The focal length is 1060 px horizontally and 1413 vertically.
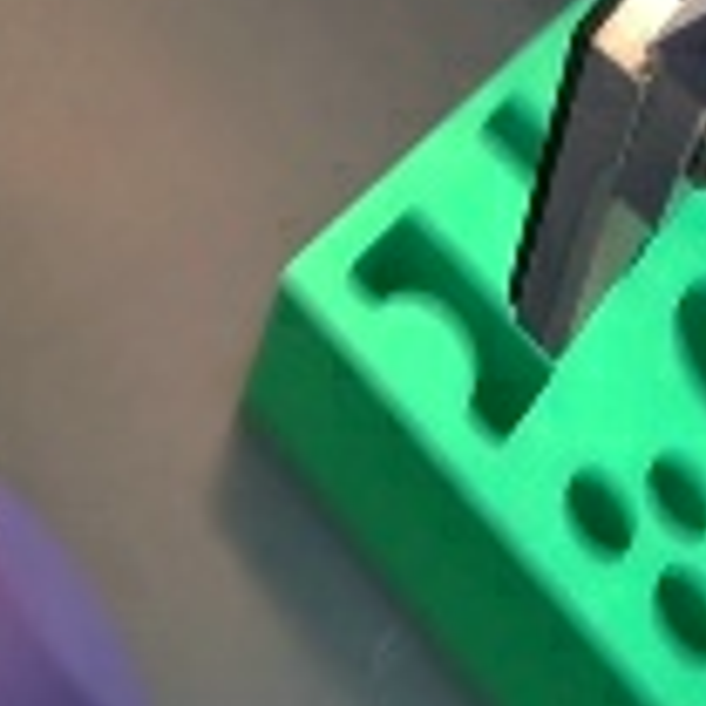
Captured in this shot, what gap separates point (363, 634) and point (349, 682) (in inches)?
0.52

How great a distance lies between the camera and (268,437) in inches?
14.06

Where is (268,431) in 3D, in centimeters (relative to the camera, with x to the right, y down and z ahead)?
(-2.9, 1.9, 35.7)

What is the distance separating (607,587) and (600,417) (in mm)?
47

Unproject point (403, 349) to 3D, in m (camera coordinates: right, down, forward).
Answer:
(0.015, -0.001, 0.326)

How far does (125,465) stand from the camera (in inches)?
13.10

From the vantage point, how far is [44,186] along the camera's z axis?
374 millimetres

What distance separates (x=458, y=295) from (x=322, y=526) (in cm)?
7.3

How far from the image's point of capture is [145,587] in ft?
1.04

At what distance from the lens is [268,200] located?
40.9 centimetres

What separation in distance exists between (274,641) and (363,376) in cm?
6.5

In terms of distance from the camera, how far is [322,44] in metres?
0.47

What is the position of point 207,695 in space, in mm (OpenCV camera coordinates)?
(-42, 73, 308)

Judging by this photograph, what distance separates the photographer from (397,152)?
449 millimetres

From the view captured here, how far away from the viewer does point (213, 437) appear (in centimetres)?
35.0

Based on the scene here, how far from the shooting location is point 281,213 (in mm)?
408

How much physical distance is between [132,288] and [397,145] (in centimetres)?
13.7
